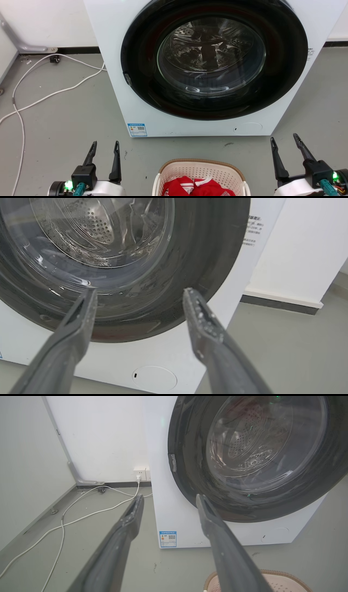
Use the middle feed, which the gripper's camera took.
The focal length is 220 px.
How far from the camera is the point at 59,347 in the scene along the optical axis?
0.238 ft

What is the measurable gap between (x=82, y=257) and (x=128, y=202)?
148mm

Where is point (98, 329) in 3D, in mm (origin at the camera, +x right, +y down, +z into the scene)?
(-150, 67, 422)

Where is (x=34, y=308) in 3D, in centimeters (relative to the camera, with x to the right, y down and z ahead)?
(-27.8, 2.5, 40.1)

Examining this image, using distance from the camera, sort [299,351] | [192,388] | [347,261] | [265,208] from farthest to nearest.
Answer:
1. [347,261]
2. [299,351]
3. [192,388]
4. [265,208]

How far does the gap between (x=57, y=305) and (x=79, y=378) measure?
0.312m

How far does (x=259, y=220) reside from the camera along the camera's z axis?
0.350 meters

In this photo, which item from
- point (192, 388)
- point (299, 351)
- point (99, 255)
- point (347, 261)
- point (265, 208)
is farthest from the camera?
point (347, 261)

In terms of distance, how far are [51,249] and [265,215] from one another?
1.268 feet

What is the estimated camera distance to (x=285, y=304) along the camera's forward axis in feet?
3.824

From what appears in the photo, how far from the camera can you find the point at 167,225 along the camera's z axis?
0.342 meters

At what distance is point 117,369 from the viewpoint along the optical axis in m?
0.562

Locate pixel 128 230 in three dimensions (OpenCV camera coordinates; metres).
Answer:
(-0.086, -0.124, 0.400)

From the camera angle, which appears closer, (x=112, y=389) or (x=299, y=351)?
(x=112, y=389)

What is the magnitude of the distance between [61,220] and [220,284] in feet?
1.032

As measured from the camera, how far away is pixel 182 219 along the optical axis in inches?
12.75

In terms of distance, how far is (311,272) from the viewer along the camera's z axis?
1067 millimetres

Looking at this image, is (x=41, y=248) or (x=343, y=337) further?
(x=343, y=337)

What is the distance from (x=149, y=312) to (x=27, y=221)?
0.285 metres

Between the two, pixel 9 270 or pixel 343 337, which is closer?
pixel 9 270

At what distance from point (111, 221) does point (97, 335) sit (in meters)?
0.226

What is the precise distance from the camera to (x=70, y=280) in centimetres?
40.8

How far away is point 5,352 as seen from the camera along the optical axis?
535 mm
